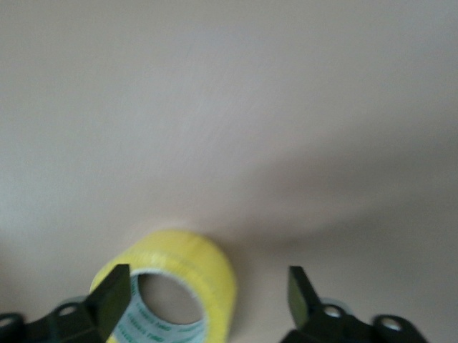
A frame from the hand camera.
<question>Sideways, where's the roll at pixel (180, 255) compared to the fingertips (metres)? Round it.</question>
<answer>0.03 metres to the left</answer>
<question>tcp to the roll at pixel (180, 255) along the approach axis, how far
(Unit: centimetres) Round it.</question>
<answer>5 centimetres</answer>
